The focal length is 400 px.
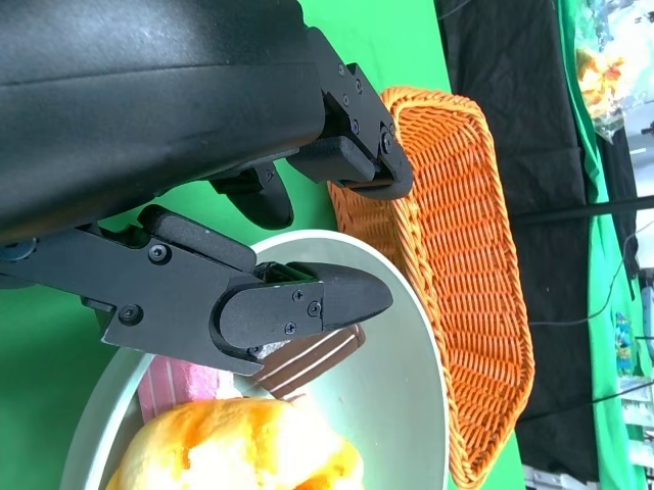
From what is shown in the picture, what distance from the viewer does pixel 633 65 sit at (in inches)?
30.72

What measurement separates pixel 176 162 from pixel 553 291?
37.51 inches

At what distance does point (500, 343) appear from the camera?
424mm

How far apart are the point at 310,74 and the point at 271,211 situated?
0.086 meters

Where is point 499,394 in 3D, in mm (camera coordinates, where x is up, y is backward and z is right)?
(-148, -395, 164)

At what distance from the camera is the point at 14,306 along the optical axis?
177mm

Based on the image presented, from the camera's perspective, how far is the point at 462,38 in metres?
0.899

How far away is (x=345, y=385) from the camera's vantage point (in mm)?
279

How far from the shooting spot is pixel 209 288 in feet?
0.318

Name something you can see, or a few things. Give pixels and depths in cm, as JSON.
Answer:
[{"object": "bowl", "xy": [410, 356], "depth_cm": 26.1}]

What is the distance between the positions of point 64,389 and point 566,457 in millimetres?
1069

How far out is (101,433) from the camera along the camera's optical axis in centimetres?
12.3

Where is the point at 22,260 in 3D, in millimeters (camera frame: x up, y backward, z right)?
(-3, -72, -57)

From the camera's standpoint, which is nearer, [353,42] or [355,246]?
[355,246]

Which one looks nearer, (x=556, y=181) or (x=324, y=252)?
(x=324, y=252)

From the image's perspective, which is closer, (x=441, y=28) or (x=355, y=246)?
(x=355, y=246)

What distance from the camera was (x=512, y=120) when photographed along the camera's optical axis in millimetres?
858
